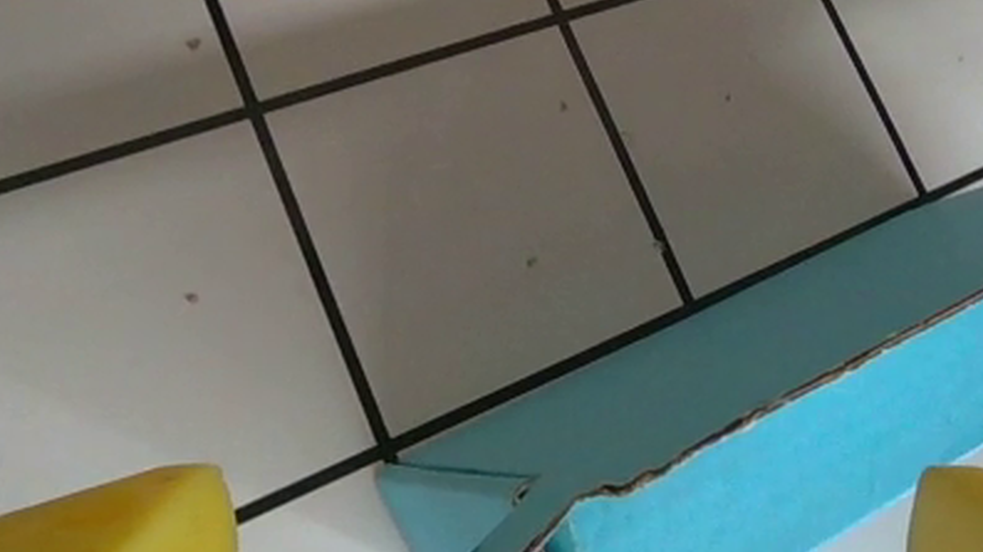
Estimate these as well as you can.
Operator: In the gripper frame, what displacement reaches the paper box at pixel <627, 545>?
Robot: 0.9 centimetres to the right, 4.1 centimetres down and 3.3 centimetres forward
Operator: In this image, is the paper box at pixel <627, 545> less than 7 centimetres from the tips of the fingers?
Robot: yes
